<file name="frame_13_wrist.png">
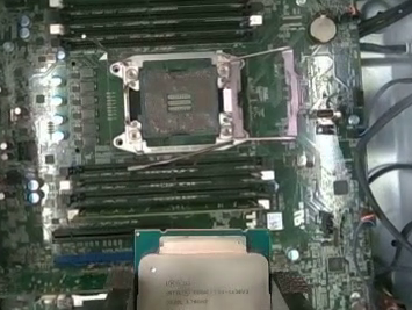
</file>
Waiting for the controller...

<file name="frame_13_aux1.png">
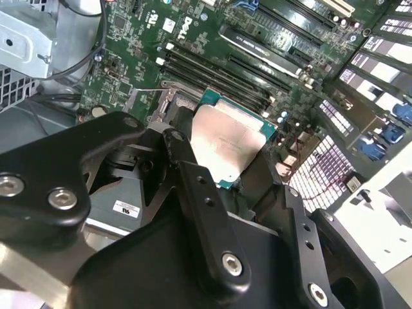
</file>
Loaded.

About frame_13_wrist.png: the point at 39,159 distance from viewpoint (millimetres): 347
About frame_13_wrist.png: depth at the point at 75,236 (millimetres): 343
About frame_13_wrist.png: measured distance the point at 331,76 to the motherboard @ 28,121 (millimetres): 238
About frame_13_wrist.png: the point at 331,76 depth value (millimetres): 362
